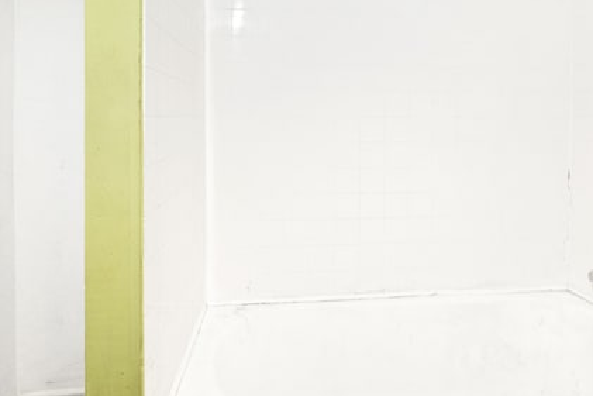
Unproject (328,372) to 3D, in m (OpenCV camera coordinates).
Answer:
(0.13, 0.64, 1.66)

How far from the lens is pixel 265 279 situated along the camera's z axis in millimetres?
1732

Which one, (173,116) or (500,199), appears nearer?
(173,116)

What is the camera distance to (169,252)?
114cm

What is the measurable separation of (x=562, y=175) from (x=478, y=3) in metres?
0.80

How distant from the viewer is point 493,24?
1.64 m

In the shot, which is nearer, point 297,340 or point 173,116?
point 173,116

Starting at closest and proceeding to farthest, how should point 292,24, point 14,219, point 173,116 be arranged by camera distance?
point 173,116 < point 292,24 < point 14,219

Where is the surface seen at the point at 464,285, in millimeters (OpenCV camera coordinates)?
(692, 356, 1768)

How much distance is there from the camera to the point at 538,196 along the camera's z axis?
1742 millimetres

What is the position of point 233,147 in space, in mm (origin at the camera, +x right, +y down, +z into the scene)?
(-234, -195, 1669)

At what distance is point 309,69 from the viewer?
5.37 ft

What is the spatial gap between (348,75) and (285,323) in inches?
37.7

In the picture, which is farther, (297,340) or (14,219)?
(14,219)

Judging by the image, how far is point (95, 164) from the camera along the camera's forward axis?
0.86 meters

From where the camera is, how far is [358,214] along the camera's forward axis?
1.71 metres

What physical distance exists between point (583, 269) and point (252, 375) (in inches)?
53.0

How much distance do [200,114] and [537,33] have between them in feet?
4.52

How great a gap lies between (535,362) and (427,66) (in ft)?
3.96

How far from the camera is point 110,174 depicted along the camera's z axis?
0.86 meters

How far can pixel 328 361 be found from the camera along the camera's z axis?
1.65 meters

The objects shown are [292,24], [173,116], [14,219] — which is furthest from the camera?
[14,219]

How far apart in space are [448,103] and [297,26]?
2.18ft
